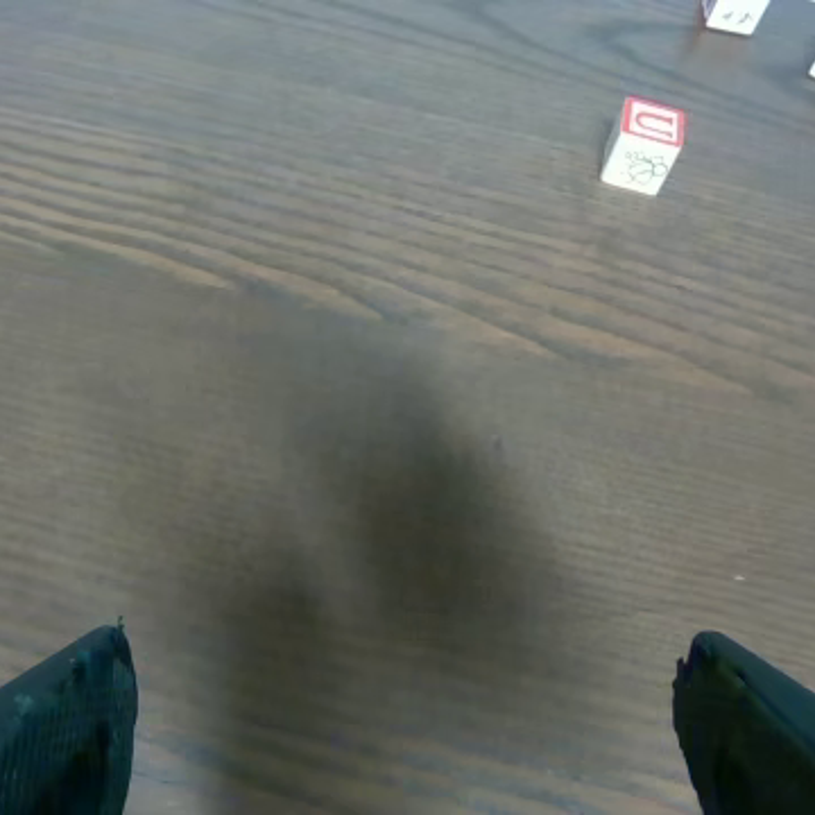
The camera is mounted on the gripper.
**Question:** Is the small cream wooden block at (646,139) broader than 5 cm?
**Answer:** No.

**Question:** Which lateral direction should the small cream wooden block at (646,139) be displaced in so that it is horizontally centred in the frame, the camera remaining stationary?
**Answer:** left

